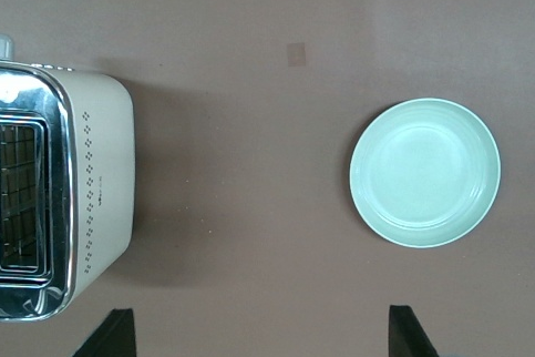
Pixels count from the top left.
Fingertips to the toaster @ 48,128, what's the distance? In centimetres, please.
31.6 cm
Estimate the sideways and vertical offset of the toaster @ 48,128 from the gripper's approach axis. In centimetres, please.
left by 21.0 cm, up by 6.6 cm
